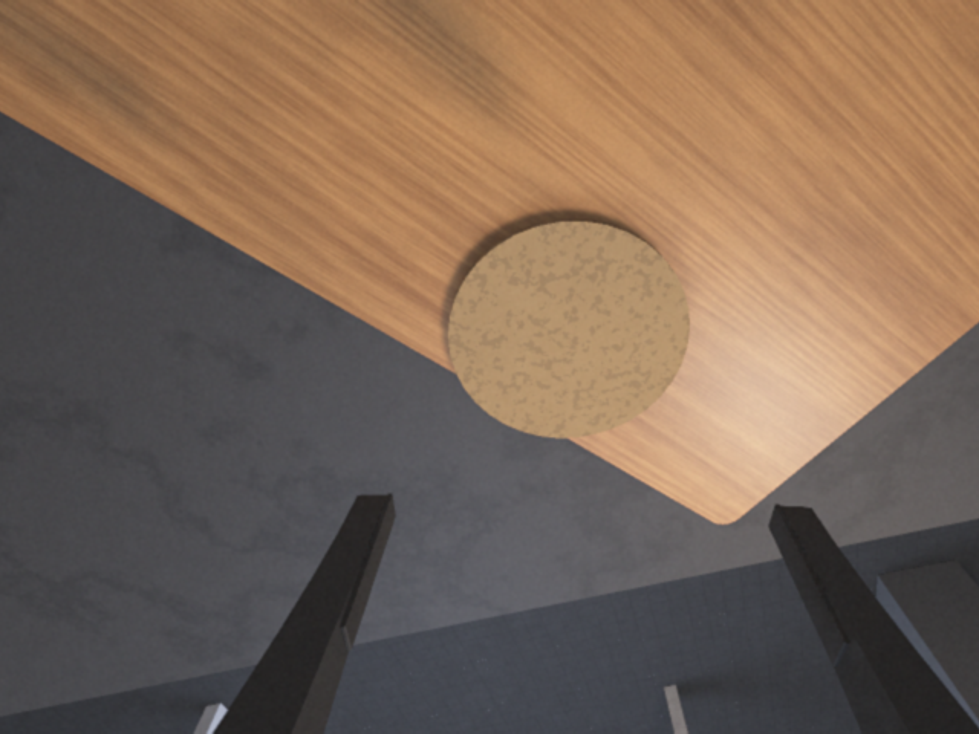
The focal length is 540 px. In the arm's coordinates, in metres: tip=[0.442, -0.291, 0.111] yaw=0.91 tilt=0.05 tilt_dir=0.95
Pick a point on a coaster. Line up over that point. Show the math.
Coaster: at (568, 328)
Where the gripper would land: (556, 338)
Gap right in the image ≈ 0.004 m
Gap up in the image ≈ 0.004 m
Image right, in the arm's axes = (cos(yaw), sin(yaw)) = (cos(0.91), sin(0.91)) = (0.614, 0.790)
Image up, in the arm's axes = (-sin(yaw), cos(yaw)) = (-0.790, 0.614)
Move = gap right × image right + gap up × image up = 0.004 × (0.614, 0.790) + 0.004 × (-0.790, 0.614) = (-0.001, 0.006) m
Goal = tip + move = (0.442, -0.291) + (-0.001, 0.006) = (0.441, -0.285) m
Length of the move = √((-0.001)² + 0.006²) = 0.006 m
Lined up already (within 0.02 m)? 0.006 < 0.02, so yes
